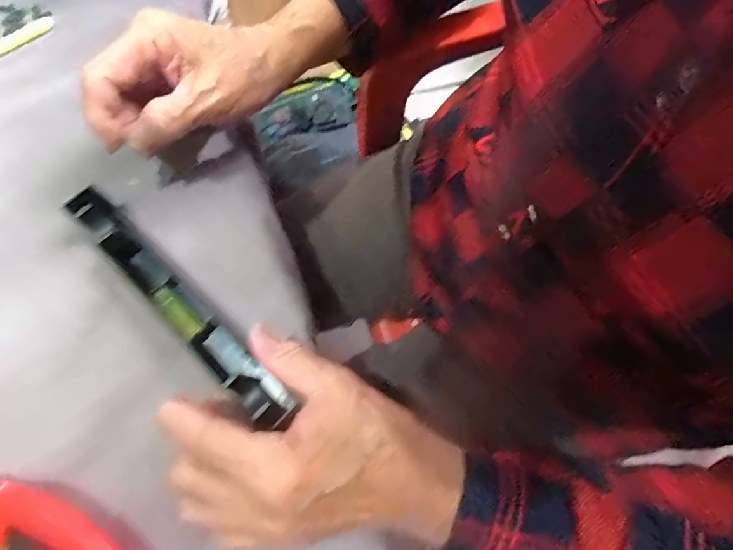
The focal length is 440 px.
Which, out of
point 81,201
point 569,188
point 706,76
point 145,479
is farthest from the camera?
point 81,201

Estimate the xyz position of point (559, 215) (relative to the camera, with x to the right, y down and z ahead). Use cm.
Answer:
(9.9, -3.0, 22.0)

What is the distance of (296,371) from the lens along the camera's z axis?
0.22 m

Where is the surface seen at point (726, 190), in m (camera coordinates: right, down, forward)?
(0.125, -0.029, 0.149)

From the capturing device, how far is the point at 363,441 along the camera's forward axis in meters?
0.20

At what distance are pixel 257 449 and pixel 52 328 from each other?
188 mm

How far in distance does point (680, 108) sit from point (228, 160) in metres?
0.27

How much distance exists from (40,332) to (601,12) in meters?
0.35

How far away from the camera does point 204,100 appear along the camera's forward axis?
0.845 feet

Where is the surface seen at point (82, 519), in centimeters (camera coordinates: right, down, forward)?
(-16.0, 13.8, 24.9)

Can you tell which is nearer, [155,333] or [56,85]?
[155,333]

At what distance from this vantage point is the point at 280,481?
0.18m

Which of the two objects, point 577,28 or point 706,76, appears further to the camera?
point 577,28

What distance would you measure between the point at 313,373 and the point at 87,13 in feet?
1.23

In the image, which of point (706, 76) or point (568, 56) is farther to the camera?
point (568, 56)

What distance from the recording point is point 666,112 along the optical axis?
160mm

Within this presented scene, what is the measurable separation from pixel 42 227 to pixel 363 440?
0.902 ft

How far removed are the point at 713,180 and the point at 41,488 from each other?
0.36 metres

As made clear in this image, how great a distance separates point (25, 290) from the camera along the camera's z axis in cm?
29.3

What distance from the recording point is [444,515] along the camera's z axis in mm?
204

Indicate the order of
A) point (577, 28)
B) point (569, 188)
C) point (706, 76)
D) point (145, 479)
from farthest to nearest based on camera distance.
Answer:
point (145, 479) > point (569, 188) > point (577, 28) > point (706, 76)

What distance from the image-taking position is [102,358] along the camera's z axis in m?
0.28

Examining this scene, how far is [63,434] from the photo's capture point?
264 millimetres
